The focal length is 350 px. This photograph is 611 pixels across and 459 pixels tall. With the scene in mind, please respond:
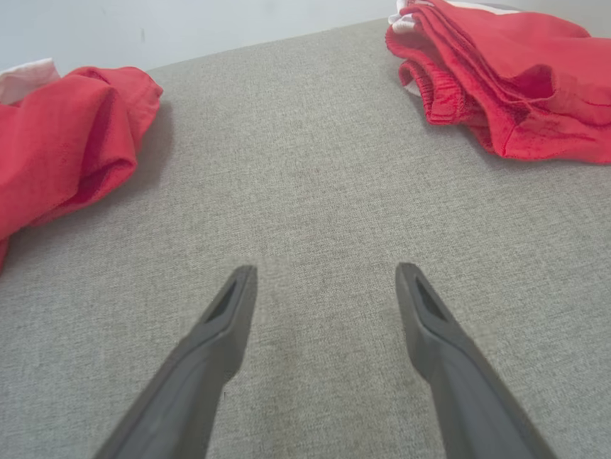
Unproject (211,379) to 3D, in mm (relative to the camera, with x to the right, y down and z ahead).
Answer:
(-21, 33, 75)

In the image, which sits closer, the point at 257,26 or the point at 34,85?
the point at 34,85

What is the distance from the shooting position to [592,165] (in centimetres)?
18.4

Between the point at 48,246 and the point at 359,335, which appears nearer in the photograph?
the point at 359,335

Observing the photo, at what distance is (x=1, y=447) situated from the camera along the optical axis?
141 mm

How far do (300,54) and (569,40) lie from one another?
0.219 m

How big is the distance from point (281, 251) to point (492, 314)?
0.339 feet

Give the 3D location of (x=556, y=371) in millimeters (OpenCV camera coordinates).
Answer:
(101, 57, 125)

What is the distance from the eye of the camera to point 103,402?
14.6cm

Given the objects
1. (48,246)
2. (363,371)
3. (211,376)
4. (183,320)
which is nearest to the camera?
(211,376)

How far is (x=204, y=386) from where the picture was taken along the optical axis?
71mm

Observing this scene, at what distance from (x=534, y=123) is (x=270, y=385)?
0.593 feet

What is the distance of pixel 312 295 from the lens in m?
0.160

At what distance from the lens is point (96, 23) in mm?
526

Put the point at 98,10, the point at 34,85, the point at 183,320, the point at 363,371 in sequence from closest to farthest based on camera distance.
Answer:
the point at 363,371 → the point at 183,320 → the point at 34,85 → the point at 98,10

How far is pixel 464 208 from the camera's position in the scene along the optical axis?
0.177 meters

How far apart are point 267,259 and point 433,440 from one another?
109mm

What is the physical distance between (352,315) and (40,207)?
16.1 centimetres

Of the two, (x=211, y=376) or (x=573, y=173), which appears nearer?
(x=211, y=376)

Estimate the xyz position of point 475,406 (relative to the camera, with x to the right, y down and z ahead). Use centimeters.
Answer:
(3.2, 3.3, 6.0)

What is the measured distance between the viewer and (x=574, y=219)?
164 mm

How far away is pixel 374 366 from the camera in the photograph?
0.137 meters

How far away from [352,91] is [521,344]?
0.694 feet
